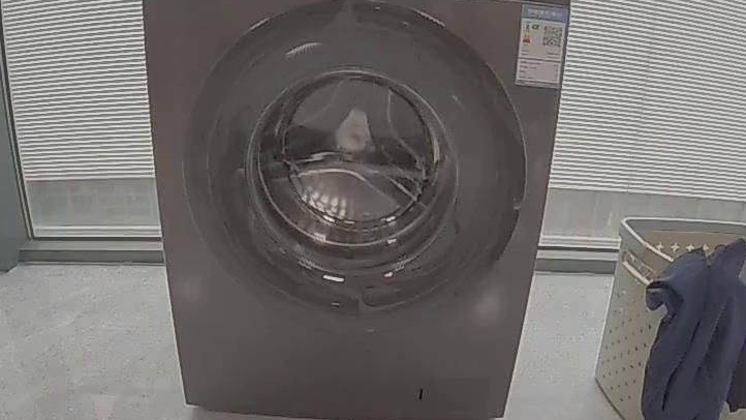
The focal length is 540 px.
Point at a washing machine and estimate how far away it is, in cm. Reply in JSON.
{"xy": [355, 67], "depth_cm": 68.9}
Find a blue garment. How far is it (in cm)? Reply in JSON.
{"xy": [707, 294], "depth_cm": 73.1}
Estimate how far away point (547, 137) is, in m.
0.719
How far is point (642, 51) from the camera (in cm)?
136.1
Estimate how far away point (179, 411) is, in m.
0.983
